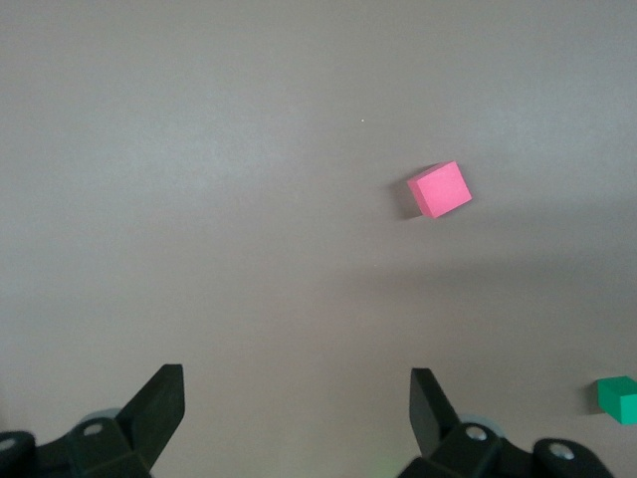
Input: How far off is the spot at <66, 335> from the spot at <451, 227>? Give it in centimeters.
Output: Approximately 65.3 cm.
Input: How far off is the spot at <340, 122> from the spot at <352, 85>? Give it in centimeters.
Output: Approximately 5.7 cm.
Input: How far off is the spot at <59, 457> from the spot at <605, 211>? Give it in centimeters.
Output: Approximately 71.7 cm.
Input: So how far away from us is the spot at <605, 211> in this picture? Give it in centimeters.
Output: Approximately 59.3 cm.
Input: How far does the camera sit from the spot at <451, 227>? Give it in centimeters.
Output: Approximately 60.1 cm.
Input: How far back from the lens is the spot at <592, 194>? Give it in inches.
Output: Approximately 23.2 in.
